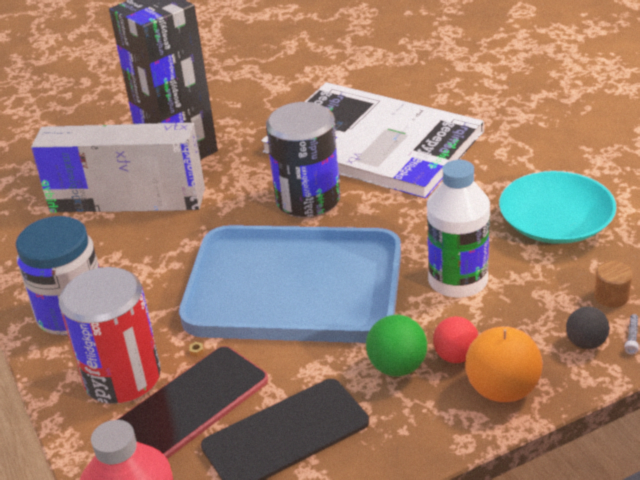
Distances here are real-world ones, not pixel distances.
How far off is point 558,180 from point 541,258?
4.59 inches

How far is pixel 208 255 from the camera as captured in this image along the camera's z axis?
1176 millimetres

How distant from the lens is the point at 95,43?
1591mm

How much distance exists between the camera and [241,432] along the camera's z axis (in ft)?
3.170

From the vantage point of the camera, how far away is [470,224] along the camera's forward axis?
1.042 meters

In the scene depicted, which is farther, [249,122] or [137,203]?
[249,122]

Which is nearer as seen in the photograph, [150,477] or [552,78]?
[150,477]

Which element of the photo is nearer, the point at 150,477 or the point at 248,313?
the point at 150,477

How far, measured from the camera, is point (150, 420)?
0.986m

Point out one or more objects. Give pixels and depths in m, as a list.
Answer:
- jar [53, 265]: 1.039 m
- ball [587, 328]: 1.000 m

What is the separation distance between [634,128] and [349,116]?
342 millimetres

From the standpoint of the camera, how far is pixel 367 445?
0.954 m

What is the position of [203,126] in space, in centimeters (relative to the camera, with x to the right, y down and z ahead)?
(-13.9, -13.5, 130.6)

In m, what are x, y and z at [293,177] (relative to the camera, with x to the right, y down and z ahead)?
(-0.029, -0.067, 1.183)

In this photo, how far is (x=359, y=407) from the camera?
3.212ft

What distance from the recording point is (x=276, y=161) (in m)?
1.184

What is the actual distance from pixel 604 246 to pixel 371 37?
542 mm

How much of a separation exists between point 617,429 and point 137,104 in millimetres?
968
